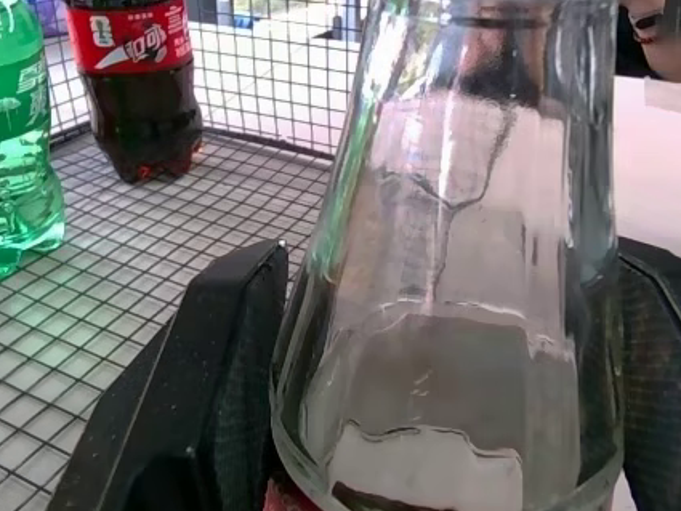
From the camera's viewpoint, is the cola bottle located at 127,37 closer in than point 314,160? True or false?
True
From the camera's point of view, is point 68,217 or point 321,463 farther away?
point 68,217
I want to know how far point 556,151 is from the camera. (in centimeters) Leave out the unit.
7.1
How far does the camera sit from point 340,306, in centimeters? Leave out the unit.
7.4
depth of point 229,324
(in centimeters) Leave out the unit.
7.4
